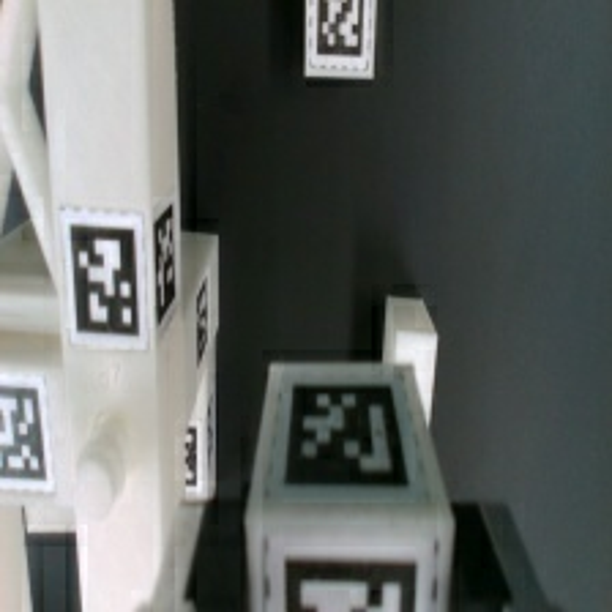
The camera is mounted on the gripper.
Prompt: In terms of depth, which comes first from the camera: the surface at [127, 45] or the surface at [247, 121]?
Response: The surface at [127, 45].

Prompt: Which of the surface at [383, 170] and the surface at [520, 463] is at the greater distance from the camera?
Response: The surface at [520, 463].

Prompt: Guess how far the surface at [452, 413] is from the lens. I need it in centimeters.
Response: ~25.9 cm.

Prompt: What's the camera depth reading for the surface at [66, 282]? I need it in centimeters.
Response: ~13.6 cm.

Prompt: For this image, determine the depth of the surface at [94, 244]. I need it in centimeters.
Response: ~13.4 cm.

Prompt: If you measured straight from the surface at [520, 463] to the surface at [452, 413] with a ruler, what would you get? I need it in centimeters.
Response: ~4.8 cm.

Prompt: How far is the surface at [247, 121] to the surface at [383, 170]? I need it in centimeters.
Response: ~7.4 cm.

